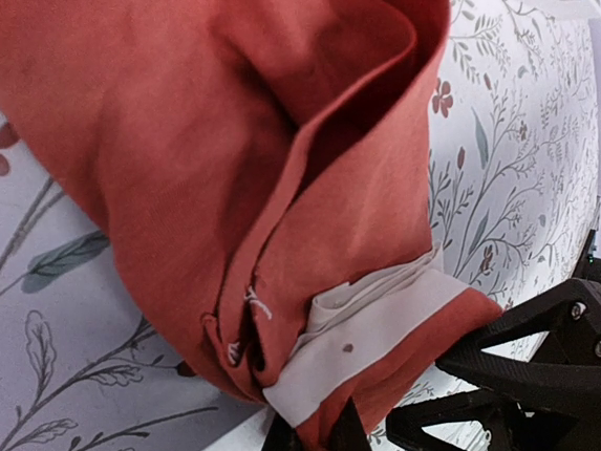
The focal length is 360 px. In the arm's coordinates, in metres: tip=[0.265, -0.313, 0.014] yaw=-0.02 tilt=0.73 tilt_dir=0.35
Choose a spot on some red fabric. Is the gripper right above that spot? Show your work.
Red fabric: pixel (233, 127)
Going straight down, the gripper lands at: (289, 387)
Error right in the picture ≈ -0.020 m
Error up in the picture ≈ 0.076 m
Picture right, in the arm's axes = (cos(yaw), sin(yaw)) = (cos(-0.02), sin(-0.02)) = (1.000, -0.020)
Picture up, in the arm's axes = (-sin(yaw), cos(yaw)) = (0.020, 1.000)
Move = error right × picture right + error up × picture up = -0.020 × (1.000, -0.020) + 0.076 × (0.020, 1.000) = (-0.018, 0.076) m
Goal = tip + move = (0.265, -0.313) + (-0.018, 0.076) = (0.247, -0.237) m
Distance to move = √((-0.018)² + 0.076²) = 0.078 m
Lined up (within 0.02 m)? 0.078 ≥ 0.02, so no
